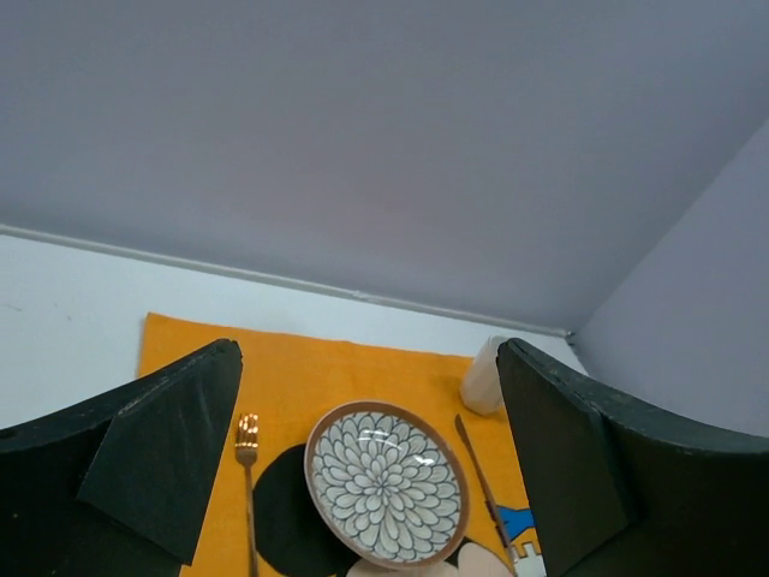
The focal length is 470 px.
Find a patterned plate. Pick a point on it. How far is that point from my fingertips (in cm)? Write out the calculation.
Where the fingertips would meet: at (369, 346), depth ~ 14.9 cm
Patterned plate: at (386, 480), depth ~ 55.7 cm
Ahead = object depth - fingertip depth = 55.7 - 14.9 = 40.8 cm
Right of the fingertips ~ 0.4 cm
Down from the fingertips ~ 20.3 cm
Total distance = sqrt(ahead**2 + right**2 + down**2) = sqrt(40.8**2 + 0.4**2 + 20.3**2) = 45.6 cm
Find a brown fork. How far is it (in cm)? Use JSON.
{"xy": [246, 435], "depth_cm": 52.7}
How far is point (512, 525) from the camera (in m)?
0.588
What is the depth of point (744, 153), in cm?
83.0
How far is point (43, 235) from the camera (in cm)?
63.5
